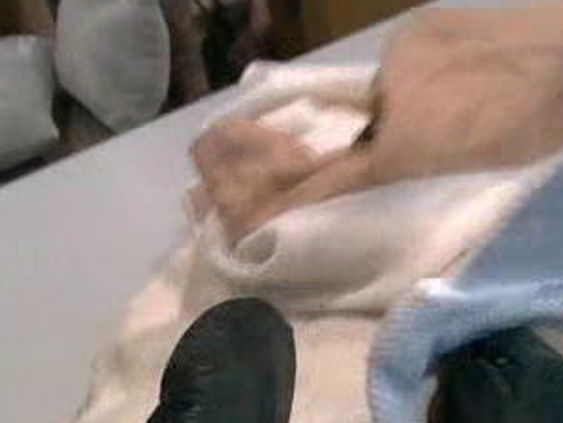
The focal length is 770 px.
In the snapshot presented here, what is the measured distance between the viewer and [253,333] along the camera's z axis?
0.268ft

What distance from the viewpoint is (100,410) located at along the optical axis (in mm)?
256

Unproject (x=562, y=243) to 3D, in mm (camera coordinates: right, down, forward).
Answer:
(28, 3, 75)

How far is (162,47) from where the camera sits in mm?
1155

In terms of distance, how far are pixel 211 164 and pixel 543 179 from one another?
9.27 inches

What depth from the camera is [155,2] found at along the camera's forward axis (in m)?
1.151

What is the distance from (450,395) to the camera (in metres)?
0.078

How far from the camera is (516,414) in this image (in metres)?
0.068

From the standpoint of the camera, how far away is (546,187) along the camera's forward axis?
73 millimetres

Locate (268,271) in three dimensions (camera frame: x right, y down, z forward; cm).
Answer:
(-0.4, 1.7, 21.7)

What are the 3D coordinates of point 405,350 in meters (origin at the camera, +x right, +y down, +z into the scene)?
(0.013, 0.015, 0.079)

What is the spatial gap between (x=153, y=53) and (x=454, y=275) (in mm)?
1120

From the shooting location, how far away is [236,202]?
0.892 feet

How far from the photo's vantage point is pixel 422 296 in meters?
0.079
